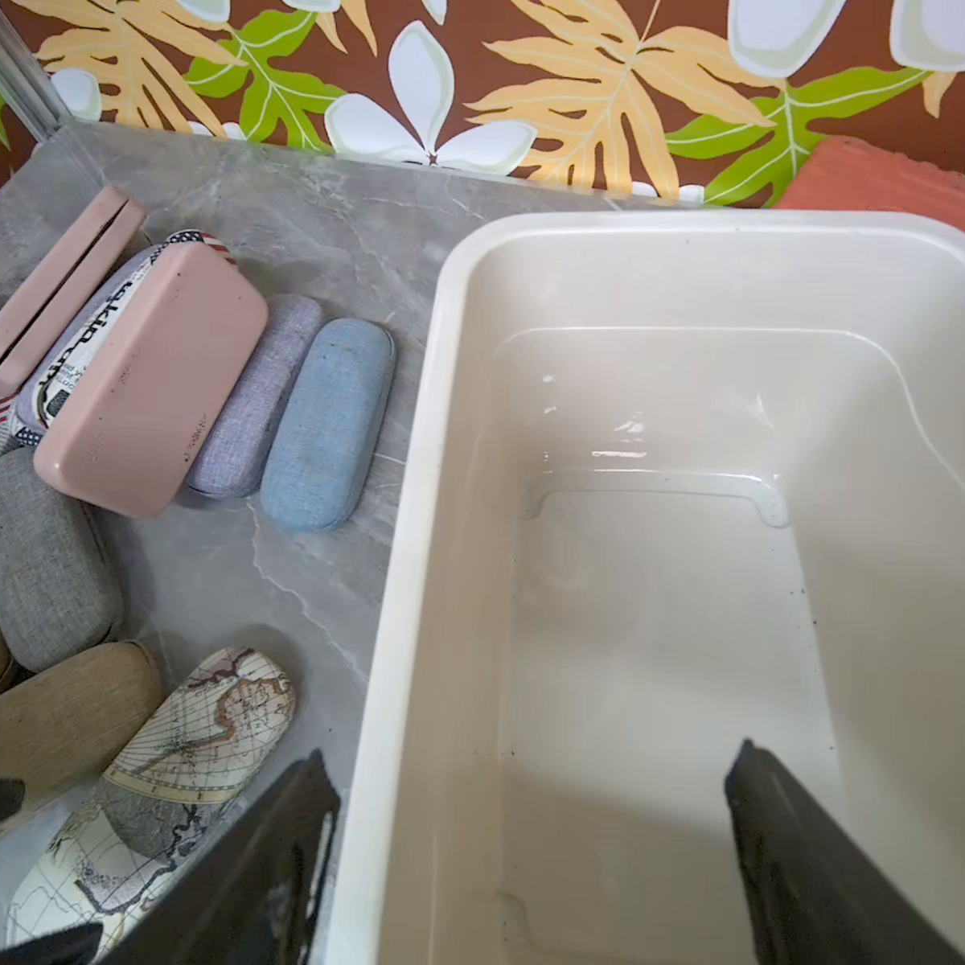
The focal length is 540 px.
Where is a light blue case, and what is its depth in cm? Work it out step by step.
Pixel: (326, 433)
Opposite edges: (296, 531), (364, 322)
Apparent size = sqrt((364 - 296)^2 + (531 - 322)^2) = 220 px
Physical size ≈ 15.7 cm
Depth = focal length * physical size / apparent size = 540 * 15.7 / 220 = 38.5 cm
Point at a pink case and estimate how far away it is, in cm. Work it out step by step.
Pixel: (117, 450)
Opposite edges: (86, 501), (235, 268)
Apparent size = sqrt((235 - 86)^2 + (501 - 268)^2) = 277 px
Physical size ≈ 16.3 cm
Depth = focal length * physical size / apparent size = 540 * 16.3 / 277 = 31.8 cm
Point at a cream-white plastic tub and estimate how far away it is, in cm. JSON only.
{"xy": [761, 507], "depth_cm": 35.6}
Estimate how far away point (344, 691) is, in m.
0.326
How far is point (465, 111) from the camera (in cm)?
51.9
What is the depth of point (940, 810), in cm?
22.4
